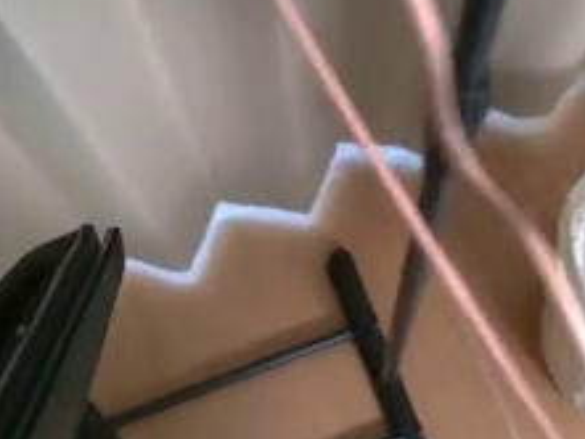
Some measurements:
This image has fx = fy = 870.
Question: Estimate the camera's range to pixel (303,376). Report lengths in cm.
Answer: 122.5 cm

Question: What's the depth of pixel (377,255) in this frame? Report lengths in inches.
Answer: 51.0 in

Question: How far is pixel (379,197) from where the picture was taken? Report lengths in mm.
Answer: 1333 mm

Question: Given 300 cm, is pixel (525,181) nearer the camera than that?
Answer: yes

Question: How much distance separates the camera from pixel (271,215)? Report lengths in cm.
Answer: 133.4 cm

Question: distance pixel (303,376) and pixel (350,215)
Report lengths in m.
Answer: 0.263 m

